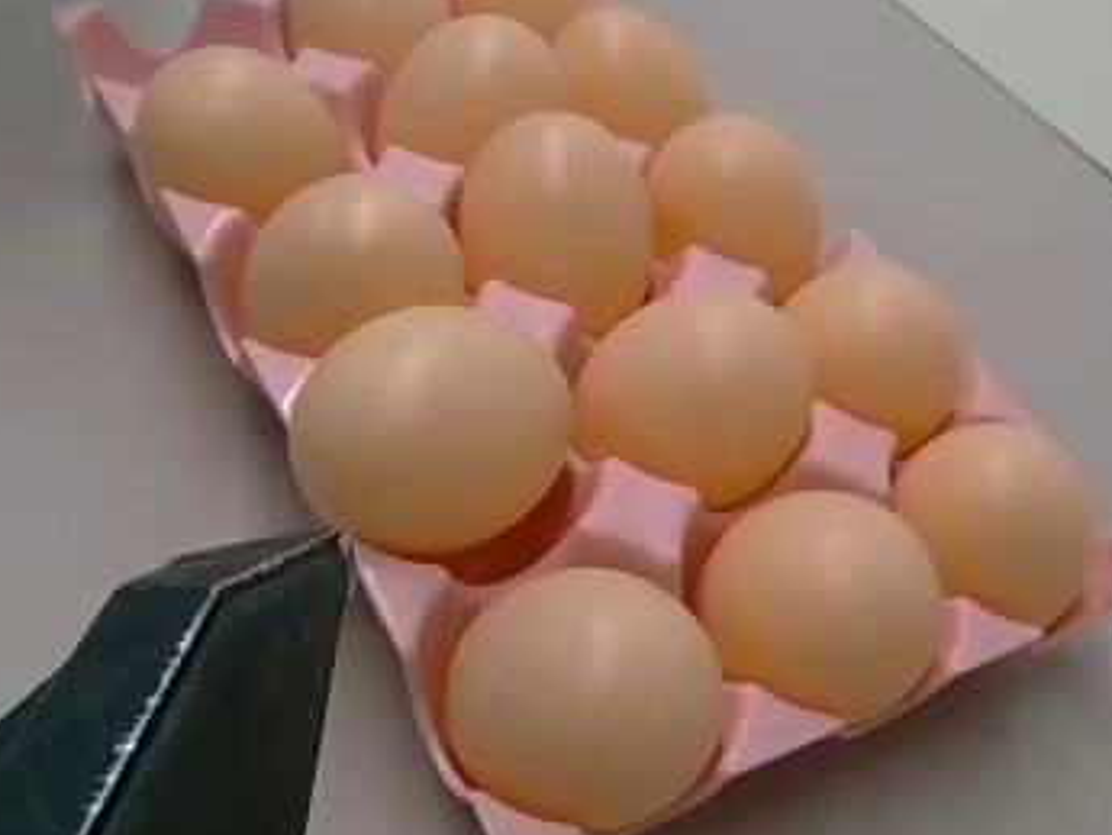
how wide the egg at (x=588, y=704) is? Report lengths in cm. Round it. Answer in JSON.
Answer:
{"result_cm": 4}
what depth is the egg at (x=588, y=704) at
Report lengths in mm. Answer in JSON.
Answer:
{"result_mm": 177}
